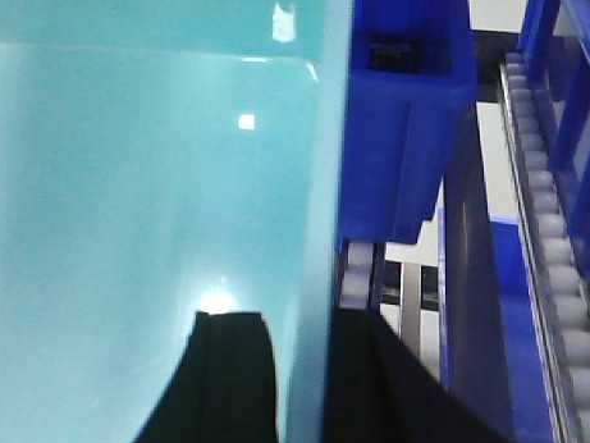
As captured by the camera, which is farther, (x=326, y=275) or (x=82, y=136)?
(x=82, y=136)

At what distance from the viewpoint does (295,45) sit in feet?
0.786

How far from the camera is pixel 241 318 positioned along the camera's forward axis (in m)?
0.108

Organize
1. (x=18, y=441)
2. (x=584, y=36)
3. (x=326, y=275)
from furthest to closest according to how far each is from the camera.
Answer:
(x=584, y=36) > (x=18, y=441) > (x=326, y=275)

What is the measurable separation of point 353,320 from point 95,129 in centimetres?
14.5

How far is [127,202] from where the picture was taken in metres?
0.217

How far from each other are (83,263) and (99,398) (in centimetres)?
4.4

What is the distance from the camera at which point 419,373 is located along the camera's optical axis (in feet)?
0.307

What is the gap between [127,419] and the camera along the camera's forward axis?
0.208 meters

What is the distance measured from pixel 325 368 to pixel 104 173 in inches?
5.76

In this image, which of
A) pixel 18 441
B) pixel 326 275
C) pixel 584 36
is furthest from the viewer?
pixel 584 36

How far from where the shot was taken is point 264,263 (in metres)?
0.218

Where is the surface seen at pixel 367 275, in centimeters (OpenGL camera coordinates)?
(6.8, -5.1, -59.9)

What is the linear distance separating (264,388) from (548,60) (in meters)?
0.714

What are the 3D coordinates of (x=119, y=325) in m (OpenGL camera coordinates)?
(-0.058, -0.035, -0.213)

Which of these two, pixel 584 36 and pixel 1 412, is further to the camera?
pixel 584 36

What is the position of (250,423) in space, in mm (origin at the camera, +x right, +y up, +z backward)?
(-6, -26, -85)

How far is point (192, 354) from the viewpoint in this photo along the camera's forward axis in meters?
0.098

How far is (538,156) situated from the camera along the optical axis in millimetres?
665

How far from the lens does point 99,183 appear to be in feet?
0.709

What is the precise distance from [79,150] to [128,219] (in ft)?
0.096

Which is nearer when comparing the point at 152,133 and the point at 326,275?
the point at 326,275

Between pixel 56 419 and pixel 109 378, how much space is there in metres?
0.020
